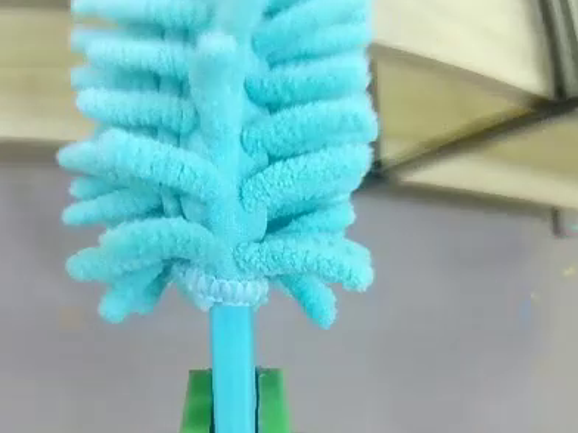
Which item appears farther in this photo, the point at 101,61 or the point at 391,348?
the point at 391,348

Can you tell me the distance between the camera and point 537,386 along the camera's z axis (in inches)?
25.70

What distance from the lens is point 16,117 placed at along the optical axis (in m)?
0.304

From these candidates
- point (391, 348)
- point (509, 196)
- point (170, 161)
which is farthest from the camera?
point (391, 348)

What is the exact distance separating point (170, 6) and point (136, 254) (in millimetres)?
55

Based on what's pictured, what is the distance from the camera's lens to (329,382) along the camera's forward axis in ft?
1.761

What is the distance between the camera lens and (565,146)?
48.8 cm

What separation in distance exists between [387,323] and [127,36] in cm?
50.3

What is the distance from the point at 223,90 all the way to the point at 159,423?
0.434m

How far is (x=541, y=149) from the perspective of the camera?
472 millimetres

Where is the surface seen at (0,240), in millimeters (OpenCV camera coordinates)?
(-256, 18, 430)

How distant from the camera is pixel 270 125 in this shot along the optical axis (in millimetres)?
113

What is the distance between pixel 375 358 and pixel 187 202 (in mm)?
490

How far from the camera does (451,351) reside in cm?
60.0

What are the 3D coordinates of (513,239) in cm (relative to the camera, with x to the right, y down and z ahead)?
(29.3, 2.5, 65.8)

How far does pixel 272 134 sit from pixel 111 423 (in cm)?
42.6

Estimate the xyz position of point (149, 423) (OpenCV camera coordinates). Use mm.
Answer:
(-128, 193, 463)

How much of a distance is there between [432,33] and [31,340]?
41.1 centimetres

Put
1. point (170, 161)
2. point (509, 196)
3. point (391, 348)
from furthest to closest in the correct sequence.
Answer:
point (391, 348) > point (509, 196) > point (170, 161)

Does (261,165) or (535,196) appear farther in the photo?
(535,196)

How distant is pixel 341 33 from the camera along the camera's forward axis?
0.394 ft

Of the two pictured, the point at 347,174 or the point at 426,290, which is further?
the point at 426,290

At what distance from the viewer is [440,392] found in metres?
0.589
